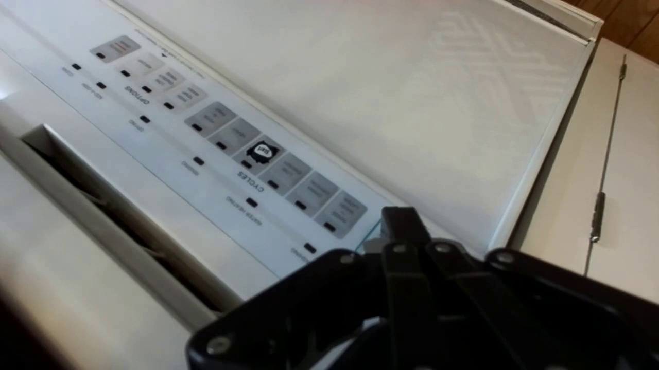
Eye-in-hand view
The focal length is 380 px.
Which one's nearer, the spot at (624,248) or the Start button located at (260,153)?
Answer:
The Start button located at (260,153).
Distance from camera to the spot at (484,106): does it exceed 15cm? Reply YES or NO.
Answer:
YES.
Determine whether the spot at (214,182) or the spot at (117,27) is closer to the camera.
Answer:
The spot at (214,182).
Distance of the Start button located at (260,153) relative to the spot at (214,182)?
Answer:
About 2.9cm.
Estimate the camera's range to the spot at (213,61).
Answer:
About 24.6cm.
